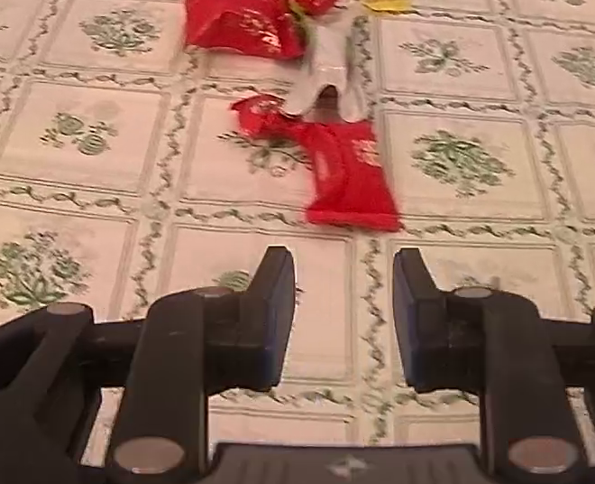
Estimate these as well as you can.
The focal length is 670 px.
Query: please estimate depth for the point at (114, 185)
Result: around 12.8 inches
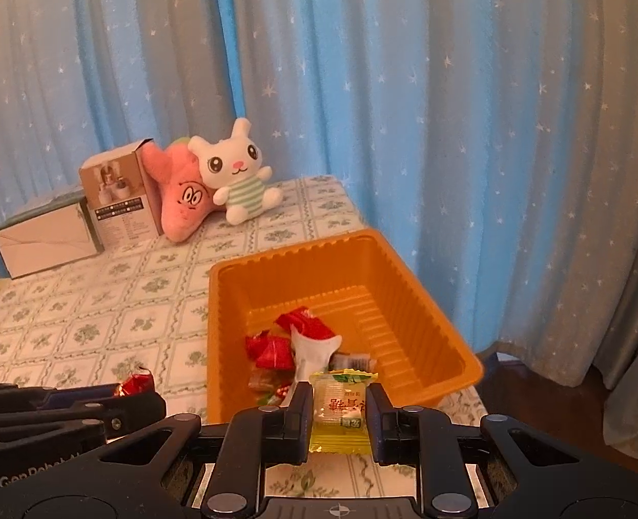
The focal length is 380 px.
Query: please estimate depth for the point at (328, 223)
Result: around 25.7 inches
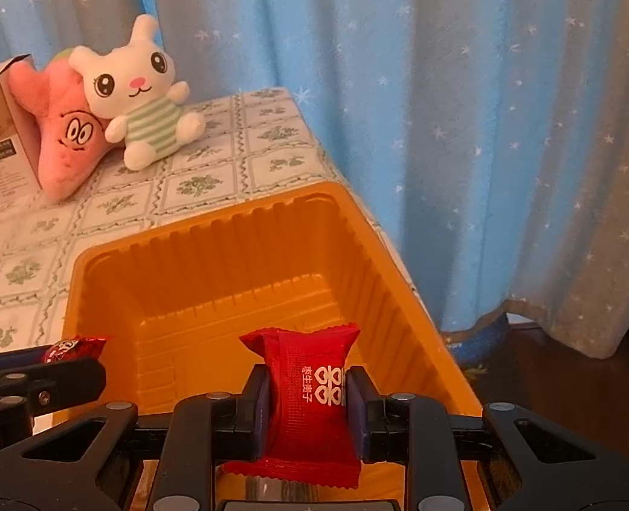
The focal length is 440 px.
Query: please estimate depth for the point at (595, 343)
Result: around 41.0 inches
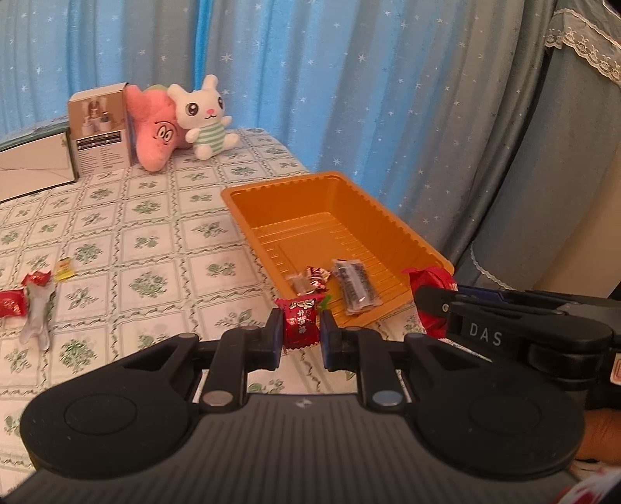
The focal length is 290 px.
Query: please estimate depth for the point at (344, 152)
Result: around 37.7 inches
